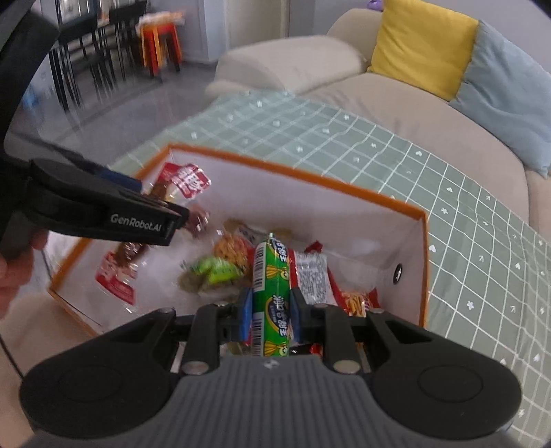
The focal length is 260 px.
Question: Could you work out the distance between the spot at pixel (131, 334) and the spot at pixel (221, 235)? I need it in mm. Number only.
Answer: 258

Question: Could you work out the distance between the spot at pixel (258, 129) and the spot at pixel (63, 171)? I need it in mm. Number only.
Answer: 480

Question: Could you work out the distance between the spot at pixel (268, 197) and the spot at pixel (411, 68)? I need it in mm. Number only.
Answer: 892

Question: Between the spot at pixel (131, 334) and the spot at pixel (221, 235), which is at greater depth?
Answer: spot at pixel (221, 235)

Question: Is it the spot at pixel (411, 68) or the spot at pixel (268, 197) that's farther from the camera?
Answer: spot at pixel (411, 68)

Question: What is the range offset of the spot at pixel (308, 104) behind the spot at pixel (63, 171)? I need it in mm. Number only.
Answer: 525

